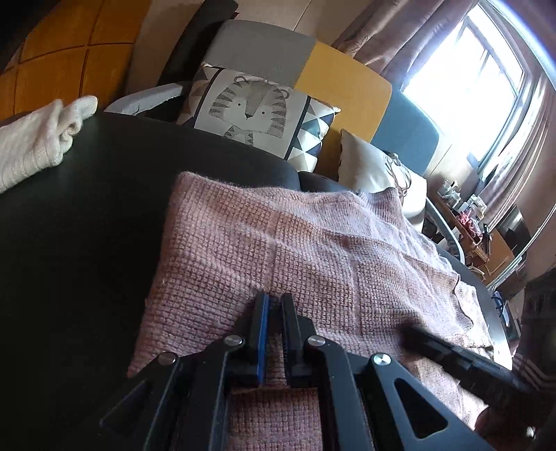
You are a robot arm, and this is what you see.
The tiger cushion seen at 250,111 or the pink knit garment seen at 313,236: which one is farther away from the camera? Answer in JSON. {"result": "tiger cushion"}
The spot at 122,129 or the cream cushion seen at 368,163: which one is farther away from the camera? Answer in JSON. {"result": "cream cushion seen at 368,163"}
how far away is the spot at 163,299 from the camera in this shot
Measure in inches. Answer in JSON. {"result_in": 4}
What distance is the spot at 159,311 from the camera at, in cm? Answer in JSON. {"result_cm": 9}
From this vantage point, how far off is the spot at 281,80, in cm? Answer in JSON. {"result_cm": 61}
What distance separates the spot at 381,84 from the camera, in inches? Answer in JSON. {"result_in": 25}
